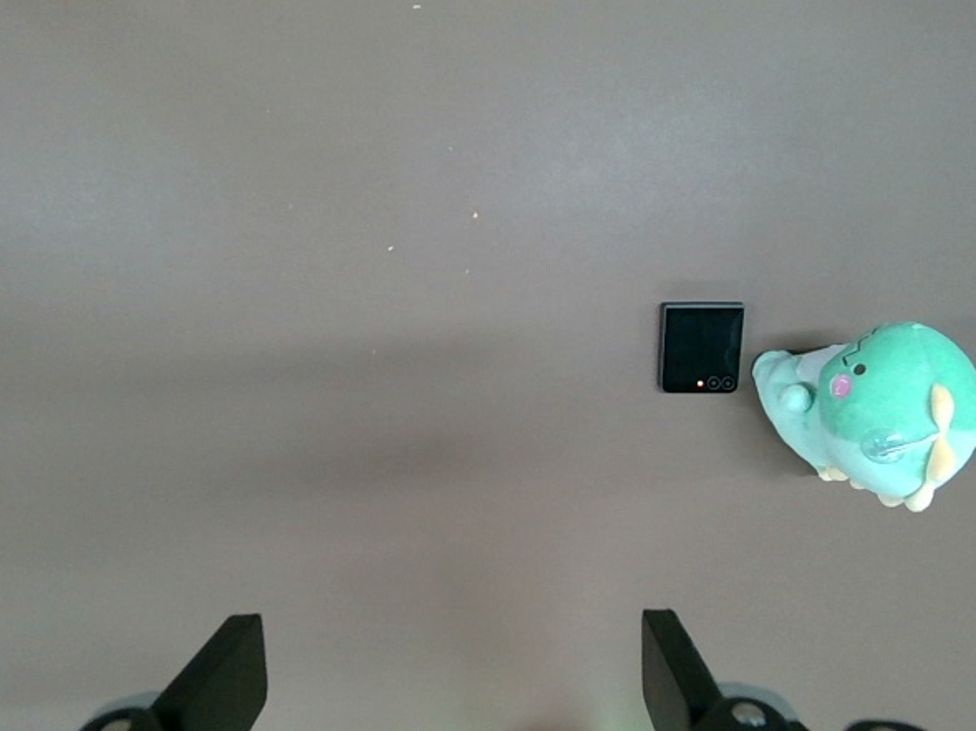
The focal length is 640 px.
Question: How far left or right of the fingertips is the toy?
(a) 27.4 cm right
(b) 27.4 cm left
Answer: a

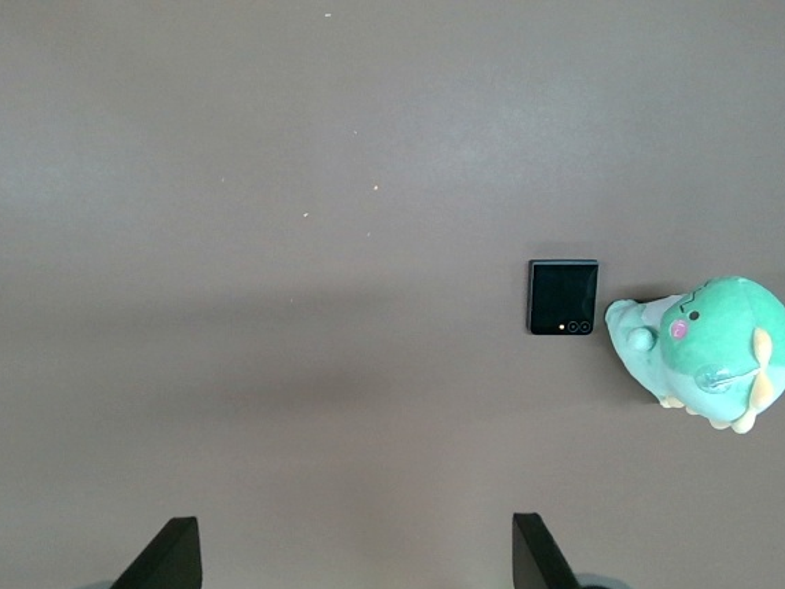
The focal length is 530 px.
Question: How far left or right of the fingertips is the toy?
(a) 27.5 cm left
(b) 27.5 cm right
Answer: b

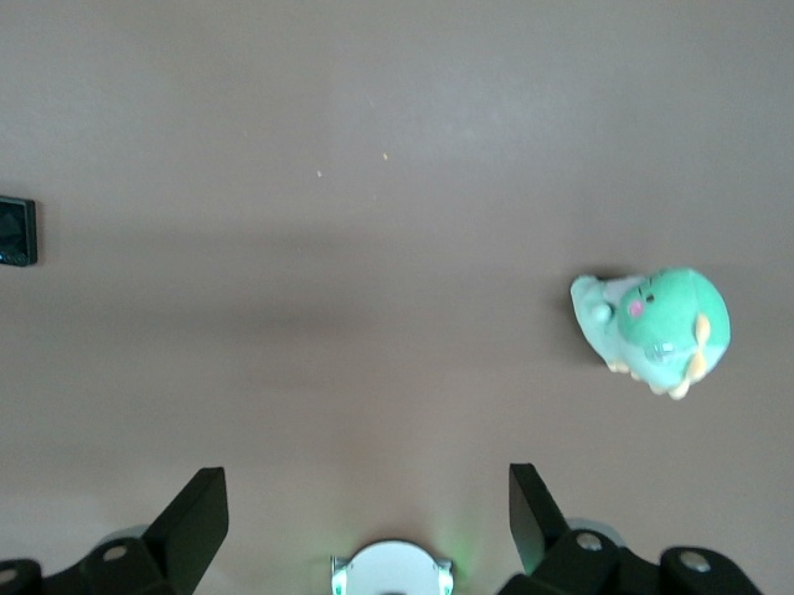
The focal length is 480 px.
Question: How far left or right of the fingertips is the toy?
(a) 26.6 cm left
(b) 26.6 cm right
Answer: b

